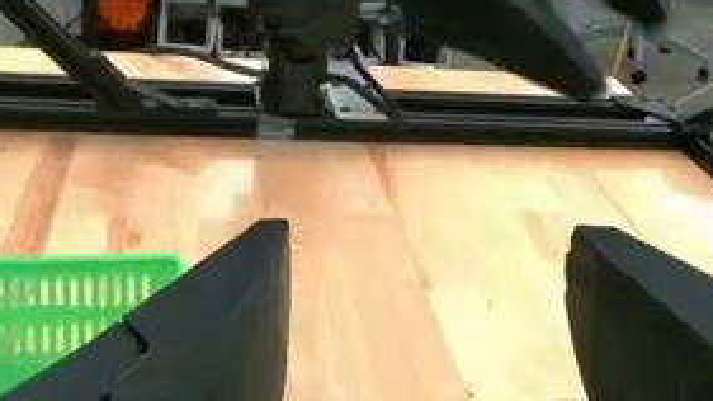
Query: how far away is the surface at (110,211) from the camera in this shot
Result: 55.5cm
Query: Please determine whether the surface at (508,194) is closer to the camera than the surface at (123,227). Write 1 for yes and 0 for no.
Result: 0
Query: From the camera, how far is the surface at (234,36)?
Result: 236.6cm
Query: I need to know if the surface at (191,209) is closer than 37cm to the camera. Write 1 for yes and 0 for no.
Result: 0
Query: I'd like to know which is nearer the camera: the surface at (681,222) or the surface at (711,46).
Result: The surface at (681,222)
